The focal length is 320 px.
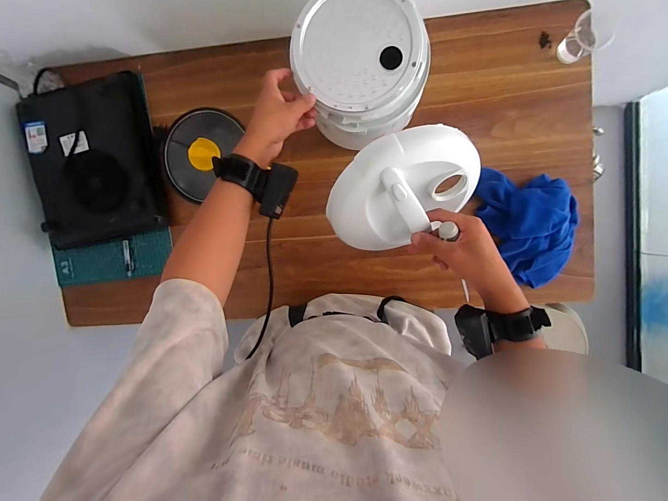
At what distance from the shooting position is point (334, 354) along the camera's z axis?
14.86 inches

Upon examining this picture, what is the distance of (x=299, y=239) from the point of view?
721 mm

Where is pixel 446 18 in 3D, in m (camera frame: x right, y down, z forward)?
(0.233, -0.478, 0.656)

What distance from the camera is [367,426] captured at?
0.885ft

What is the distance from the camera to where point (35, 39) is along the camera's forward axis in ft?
2.220

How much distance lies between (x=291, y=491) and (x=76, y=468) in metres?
0.152

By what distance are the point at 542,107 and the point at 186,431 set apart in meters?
0.809

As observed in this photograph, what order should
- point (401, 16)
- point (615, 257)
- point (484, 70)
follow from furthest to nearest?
point (615, 257), point (484, 70), point (401, 16)

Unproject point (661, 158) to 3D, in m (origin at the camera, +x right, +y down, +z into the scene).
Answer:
(1.287, -0.361, 1.252)

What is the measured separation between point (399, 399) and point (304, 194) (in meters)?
0.483

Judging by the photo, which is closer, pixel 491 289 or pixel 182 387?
pixel 182 387

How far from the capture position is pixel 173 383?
276 millimetres

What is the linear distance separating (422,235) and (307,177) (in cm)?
34.2

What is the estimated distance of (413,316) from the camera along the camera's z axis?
0.656m

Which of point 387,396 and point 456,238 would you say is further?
point 456,238

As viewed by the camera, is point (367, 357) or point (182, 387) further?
point (367, 357)

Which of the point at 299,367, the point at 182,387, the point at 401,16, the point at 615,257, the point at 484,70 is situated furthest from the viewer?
the point at 615,257

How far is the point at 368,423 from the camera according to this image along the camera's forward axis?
27.2 cm

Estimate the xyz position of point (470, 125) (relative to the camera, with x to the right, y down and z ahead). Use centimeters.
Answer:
(28.7, -26.4, 67.0)

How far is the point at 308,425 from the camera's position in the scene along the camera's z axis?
274mm

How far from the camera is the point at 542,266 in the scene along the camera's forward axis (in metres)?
0.641

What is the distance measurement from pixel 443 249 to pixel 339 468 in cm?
26.6

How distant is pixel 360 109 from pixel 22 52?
29.30 inches
